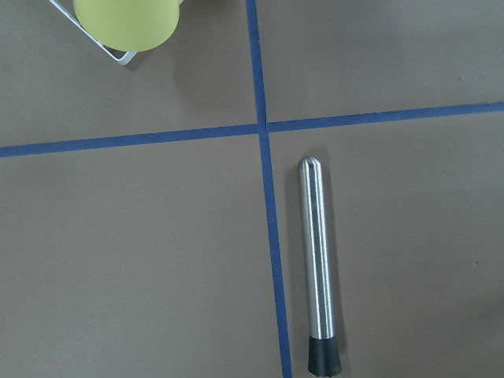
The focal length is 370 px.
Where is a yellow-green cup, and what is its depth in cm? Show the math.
Pixel: (127, 25)
Opposite edges: (82, 25), (176, 25)
Span in pixels = 176 - 82 = 94 px
Real span: about 6.7 cm
Depth = focal length * real span / span in pixels = 370 * 6.7 / 94 = 26.4 cm
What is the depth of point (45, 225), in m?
0.36
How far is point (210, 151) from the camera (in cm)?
36.2
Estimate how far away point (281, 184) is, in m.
0.37
